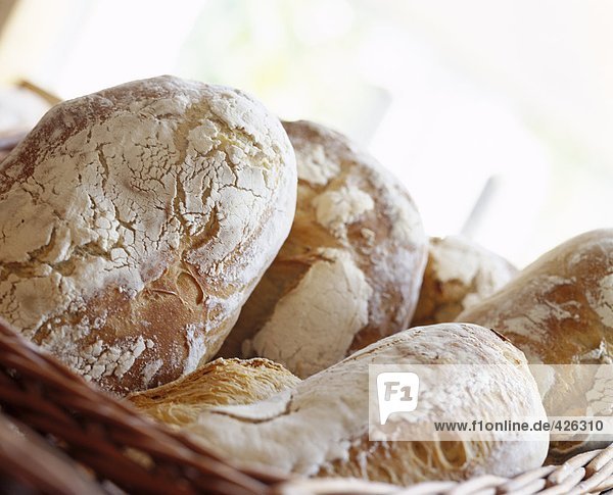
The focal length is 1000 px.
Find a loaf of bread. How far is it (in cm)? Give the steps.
Position in the image: (342, 415)
Edges: (164, 418), (535, 394)
Apparent size = sqrt((535 - 164)^2 + (418 - 394)^2) = 372 px
True size ≈ 22.0 cm
Distance from the camera = focal length * true size / apparent size = 1000 * 22.0 / 372 = 59.1 cm
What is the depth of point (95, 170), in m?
0.694
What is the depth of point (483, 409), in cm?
61.3
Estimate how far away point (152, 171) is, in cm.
70.6
